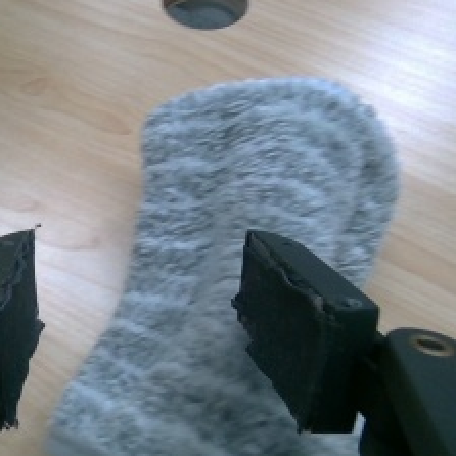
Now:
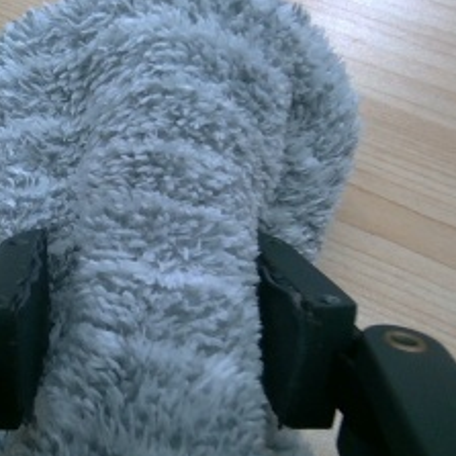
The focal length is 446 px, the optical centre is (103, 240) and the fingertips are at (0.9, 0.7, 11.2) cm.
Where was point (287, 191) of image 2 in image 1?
[355, 223]
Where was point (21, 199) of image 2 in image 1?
[170, 210]
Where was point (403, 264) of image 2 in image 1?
[431, 295]
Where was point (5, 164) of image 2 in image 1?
[163, 186]
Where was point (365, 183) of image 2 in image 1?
[405, 234]
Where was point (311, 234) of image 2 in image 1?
[368, 255]
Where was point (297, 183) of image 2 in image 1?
[362, 218]
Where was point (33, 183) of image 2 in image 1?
[181, 200]
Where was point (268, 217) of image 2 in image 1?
[343, 239]
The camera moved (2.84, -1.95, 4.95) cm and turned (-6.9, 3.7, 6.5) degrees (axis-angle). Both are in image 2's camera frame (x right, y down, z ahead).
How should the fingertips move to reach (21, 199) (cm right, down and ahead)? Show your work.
Match in image 1: (170, 210)
Lens distortion: small
With the camera's turn undone = (170, 210) rotated by (6.9, -3.7, -6.5) degrees = (135, 150)
Parallax in x = 135 - 21 = 114 px
Pixels from centre = 135 - 103 = 32 px
Depth = (focal length * move right - pixels from centre * move ahead) / parallax = (446 * 2.84 - 32 * 4.95) / 114 = (1266.64 - 158.4) / 114 = 1108.24 / 114 = 9.7 cm
Right of the camera = (x - centre x) * depth / focal length = (21 - 103) * 9.7 / 446 = -1.8 cm
Down from the camera = (y - centre y) * depth / focal length = (199 - 240) * 9.7 / 446 = -0.9 cm
From the fingertips = (right, down, depth) - fingertips = (-1.8, -0.9, 9.7) - (0.9, 0.7, 11.2) = (-2.7, -1.6, -1.5) cm
Would closing now pinch that exact spot? no
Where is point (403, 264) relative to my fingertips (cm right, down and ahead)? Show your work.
Match in image 1: (431, 295)
Lens distortion: small
With the camera's turn undone = (431, 295) rotated by (6.9, -3.7, -6.5) degrees = (389, 206)
Parallax in y = 206 - 264 = -58 px
Pixels from centre = 206 - 240 = -34 px
Depth = (focal length * move down - pixels from centre * move ahead) / parallax = (446 * (-1.95) - (-34) * 4.95) / (-58) = (-869.7 - (-168.3)) / (-58) = -701.4 / (-58) = 12.1 cm
Right of the camera = (x - centre x) * depth / focal length = (403 - 103) * 12.1 / 446 = 8.1 cm
Down from the camera = (y - centre y) * depth / focal length = (264 - 240) * 12.1 / 446 = 0.7 cm
From the fingertips = (right, down, depth) - fingertips = (8.1, 0.7, 12.1) - (0.9, 0.7, 11.2) = (7.2, 0.0, 0.9) cm
Would closing now pinch that exact spot? no
